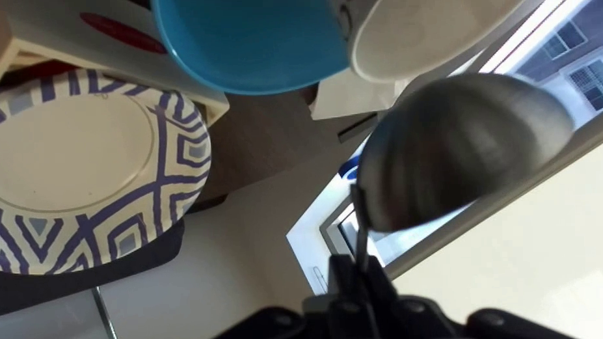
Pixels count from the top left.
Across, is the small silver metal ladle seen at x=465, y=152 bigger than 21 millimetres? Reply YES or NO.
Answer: YES.
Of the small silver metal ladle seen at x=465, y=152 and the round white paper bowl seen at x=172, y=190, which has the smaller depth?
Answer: small silver metal ladle
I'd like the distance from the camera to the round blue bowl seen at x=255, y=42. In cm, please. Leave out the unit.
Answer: 27.9
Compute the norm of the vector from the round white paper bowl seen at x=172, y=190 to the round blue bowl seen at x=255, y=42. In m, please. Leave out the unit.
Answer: 0.103
